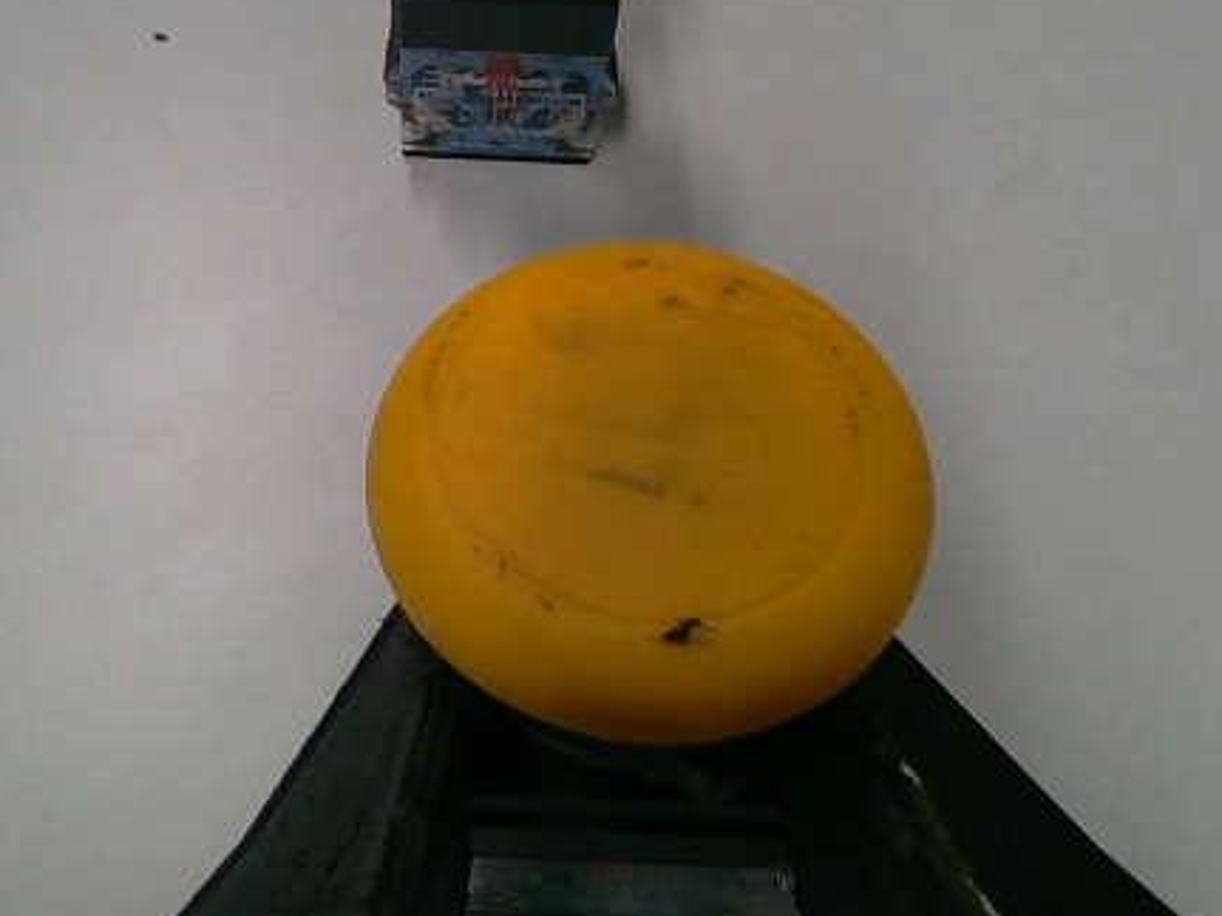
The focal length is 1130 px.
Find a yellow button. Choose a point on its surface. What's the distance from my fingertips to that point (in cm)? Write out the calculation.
Where the fingertips would meet: pixel (587, 590), depth ≈ 10.0 cm
Yellow button: pixel (650, 466), depth ≈ 7.1 cm
Ahead = object depth − fingertip depth = 7.1 − 10.0 = -2.9 cm
Right of the fingertips ≈ 0.2 cm
Down from the fingertips ≈ -1.4 cm
Total distance = √(ahead² + right² + down²) = √((-2.9)² + 0.2² + (-1.4)²) = 3.2 cm
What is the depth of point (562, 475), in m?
0.071
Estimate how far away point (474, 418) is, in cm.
7.3
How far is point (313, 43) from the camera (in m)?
0.197
